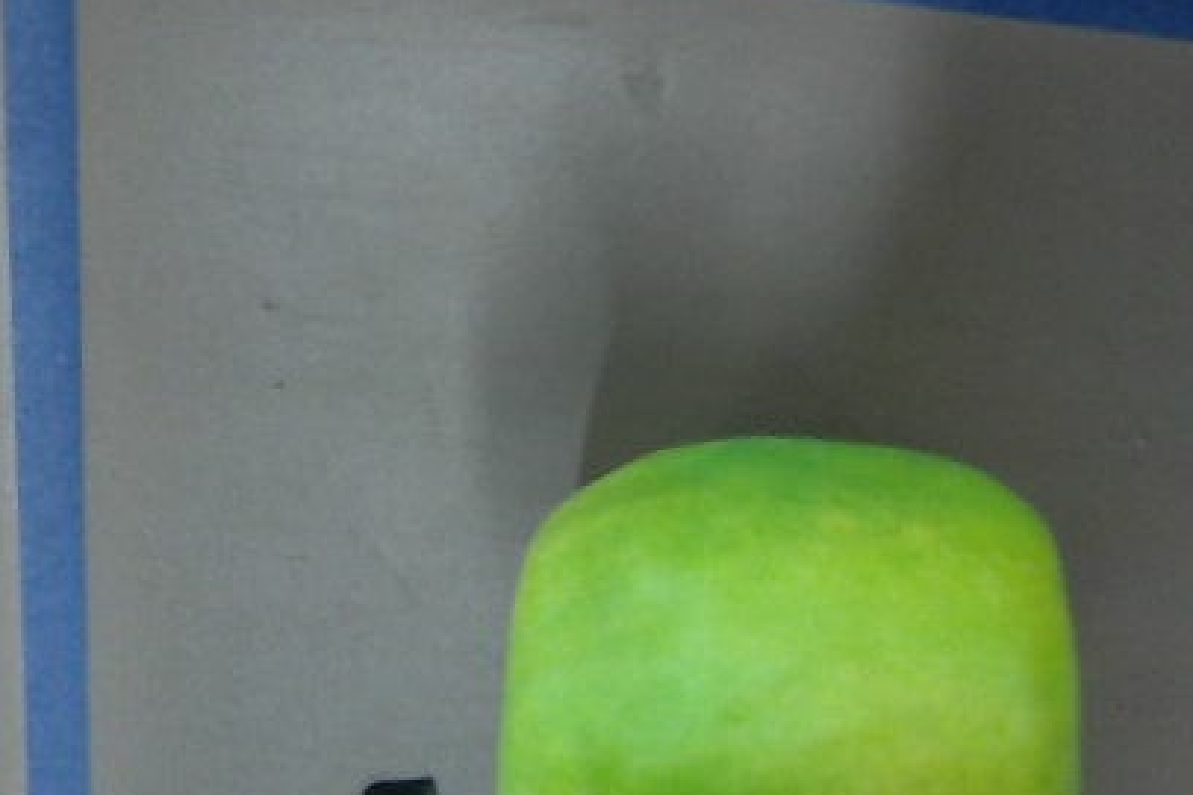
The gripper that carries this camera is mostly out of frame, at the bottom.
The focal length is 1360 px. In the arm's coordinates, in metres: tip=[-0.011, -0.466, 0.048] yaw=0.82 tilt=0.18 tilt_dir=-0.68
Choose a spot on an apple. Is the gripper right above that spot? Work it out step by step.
Apple: at (787, 775)
Where the gripper would land: (864, 791)
Error right in the picture ≈ -0.009 m
Error up in the picture ≈ 0.013 m
Picture right, in the arm's axes = (cos(yaw), sin(yaw)) = (cos(0.82), sin(0.82)) = (0.682, 0.731)
Picture up, in the arm's axes = (-sin(yaw), cos(yaw)) = (-0.731, 0.682)
Move = error right * picture right + error up * picture up = -0.009 * (0.682, 0.731) + 0.013 * (-0.731, 0.682) = (-0.016, 0.002) m
Goal = tip + move = (-0.011, -0.466) + (-0.016, 0.002) = (-0.027, -0.464) m
Length of the move = sqrt((-0.016)^2 + 0.002^2) = 0.016 m
Lined up (within 0.02 m)? 0.016 < 0.02, so yes
